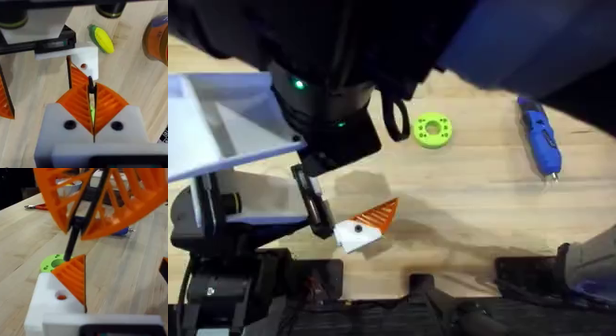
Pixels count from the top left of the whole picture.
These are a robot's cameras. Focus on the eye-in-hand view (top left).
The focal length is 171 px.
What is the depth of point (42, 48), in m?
0.197
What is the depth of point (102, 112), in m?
0.164
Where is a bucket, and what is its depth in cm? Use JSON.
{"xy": [156, 32], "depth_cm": 43.1}
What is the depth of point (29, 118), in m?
0.454
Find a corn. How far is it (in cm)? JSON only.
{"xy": [101, 39], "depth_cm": 40.5}
